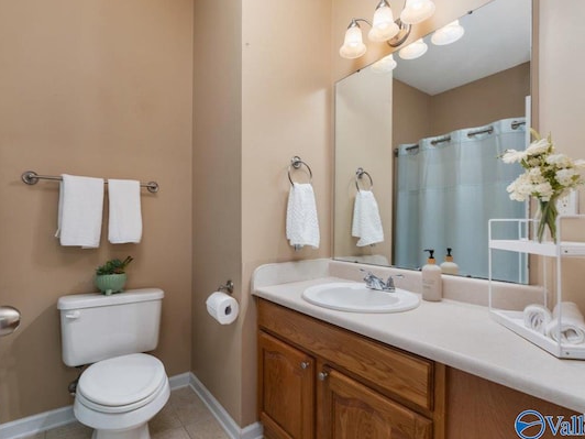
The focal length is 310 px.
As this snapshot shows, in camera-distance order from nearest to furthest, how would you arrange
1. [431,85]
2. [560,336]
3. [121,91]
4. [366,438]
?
1. [560,336]
2. [366,438]
3. [431,85]
4. [121,91]

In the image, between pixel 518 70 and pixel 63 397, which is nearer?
pixel 518 70

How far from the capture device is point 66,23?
1648 mm

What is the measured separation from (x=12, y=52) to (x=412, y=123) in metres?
2.07

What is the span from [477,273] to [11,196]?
2.22m

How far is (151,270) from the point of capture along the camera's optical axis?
1917mm

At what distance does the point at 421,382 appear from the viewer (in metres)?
0.90

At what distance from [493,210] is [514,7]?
0.76 metres

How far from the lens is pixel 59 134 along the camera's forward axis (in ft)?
5.37

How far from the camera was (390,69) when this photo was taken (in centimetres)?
161

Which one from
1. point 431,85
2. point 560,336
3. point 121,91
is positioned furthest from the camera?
point 121,91

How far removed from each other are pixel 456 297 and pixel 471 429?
1.86 feet

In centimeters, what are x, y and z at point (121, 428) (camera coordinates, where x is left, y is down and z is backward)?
(68, 83, -121)

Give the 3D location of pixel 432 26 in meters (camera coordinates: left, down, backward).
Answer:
(-0.64, -0.89, -1.45)

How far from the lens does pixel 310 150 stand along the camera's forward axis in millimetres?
1804

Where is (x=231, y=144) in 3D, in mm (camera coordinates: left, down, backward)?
(324, -394, -1607)

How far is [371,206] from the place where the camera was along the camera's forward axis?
175cm

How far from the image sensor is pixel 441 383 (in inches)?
34.3

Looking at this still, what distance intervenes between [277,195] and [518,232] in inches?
41.2

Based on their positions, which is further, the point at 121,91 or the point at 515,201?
the point at 121,91

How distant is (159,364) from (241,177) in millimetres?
998

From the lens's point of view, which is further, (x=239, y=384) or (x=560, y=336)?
(x=239, y=384)

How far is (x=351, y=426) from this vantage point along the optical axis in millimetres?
1108
